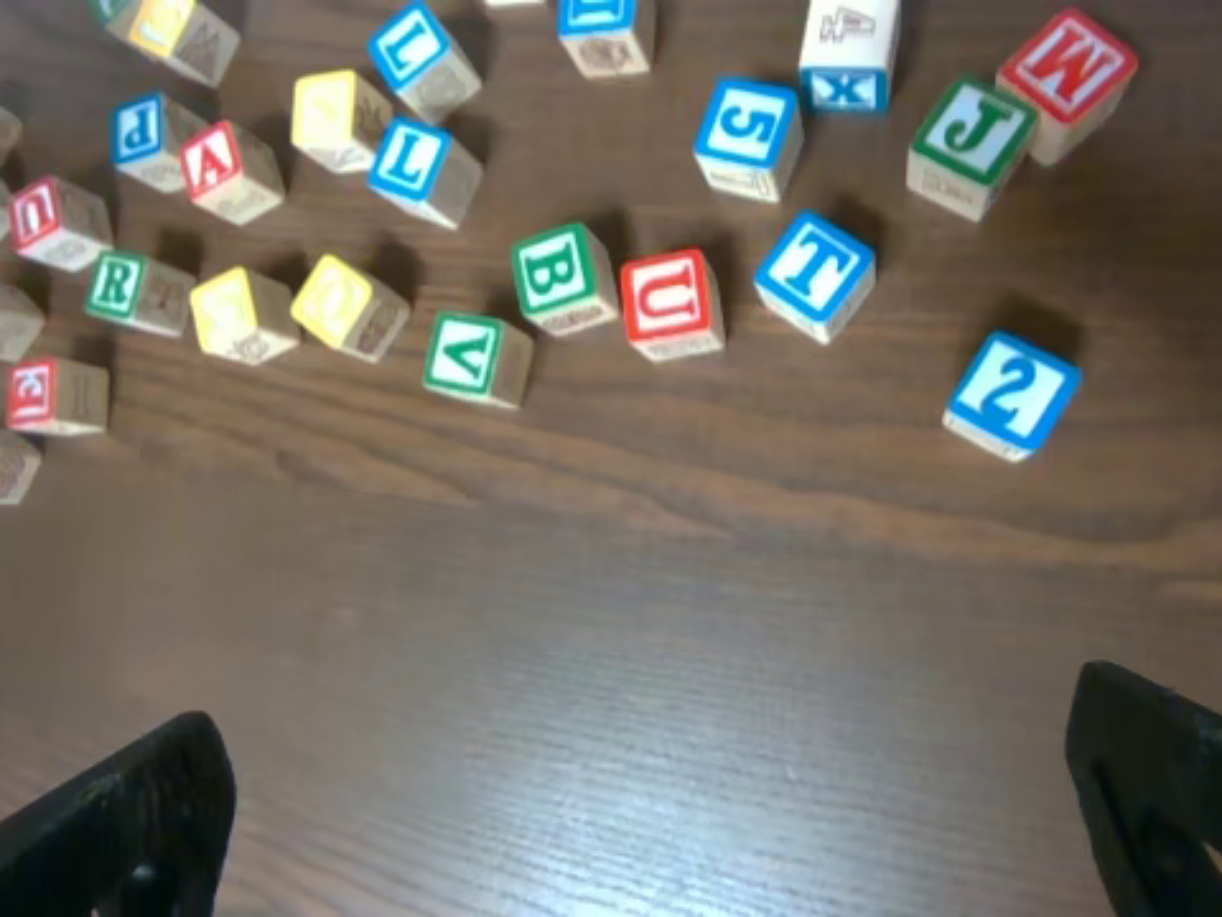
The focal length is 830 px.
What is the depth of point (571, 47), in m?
0.321
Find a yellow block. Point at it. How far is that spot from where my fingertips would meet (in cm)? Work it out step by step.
Where the fingertips would meet: pixel (619, 758), depth ≈ 9.5 cm
Yellow block: pixel (337, 294), depth ≈ 33.3 cm
Ahead = object depth - fingertip depth = 33.3 - 9.5 = 23.8 cm
Right of the fingertips ≈ -11.4 cm
Down from the fingertips ≈ -10.0 cm
Straight-line distance = √(ahead² + right² + down²) = √(23.8² + (-11.4)² + (-10.0)²) = 28.2 cm
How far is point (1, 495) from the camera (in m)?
0.403
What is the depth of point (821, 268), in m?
0.276
